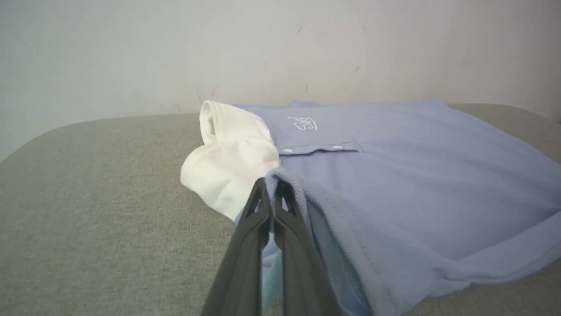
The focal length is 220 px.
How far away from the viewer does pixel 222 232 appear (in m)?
0.18

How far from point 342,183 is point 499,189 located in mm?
166

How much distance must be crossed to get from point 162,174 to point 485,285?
31.5 centimetres

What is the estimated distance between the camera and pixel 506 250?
16.8 cm

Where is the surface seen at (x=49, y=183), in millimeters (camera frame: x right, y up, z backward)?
(-267, -36, -240)

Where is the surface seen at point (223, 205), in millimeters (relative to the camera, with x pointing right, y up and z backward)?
(-48, -46, -188)

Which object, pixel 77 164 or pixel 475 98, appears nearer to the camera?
pixel 77 164

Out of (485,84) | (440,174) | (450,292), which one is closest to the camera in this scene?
(450,292)

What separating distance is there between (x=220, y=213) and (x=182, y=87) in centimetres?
41.4

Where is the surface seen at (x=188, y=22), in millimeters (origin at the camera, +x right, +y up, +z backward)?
(-181, 264, -430)

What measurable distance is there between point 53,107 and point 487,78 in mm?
1157

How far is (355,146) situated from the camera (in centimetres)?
27.9

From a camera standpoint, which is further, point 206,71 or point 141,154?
point 206,71

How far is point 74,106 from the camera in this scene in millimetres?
501

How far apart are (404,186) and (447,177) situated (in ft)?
0.18

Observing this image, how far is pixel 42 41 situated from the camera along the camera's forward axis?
16.12 inches

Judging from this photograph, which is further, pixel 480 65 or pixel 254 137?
pixel 480 65

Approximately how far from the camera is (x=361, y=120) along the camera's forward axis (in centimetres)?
34.8

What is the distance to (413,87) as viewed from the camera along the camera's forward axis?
58.6cm

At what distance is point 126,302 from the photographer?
0.479 feet

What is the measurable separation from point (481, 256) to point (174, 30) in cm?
57.1

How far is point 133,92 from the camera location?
502mm

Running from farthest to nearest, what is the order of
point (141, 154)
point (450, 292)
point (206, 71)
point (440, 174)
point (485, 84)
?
point (485, 84) > point (206, 71) > point (141, 154) > point (440, 174) > point (450, 292)
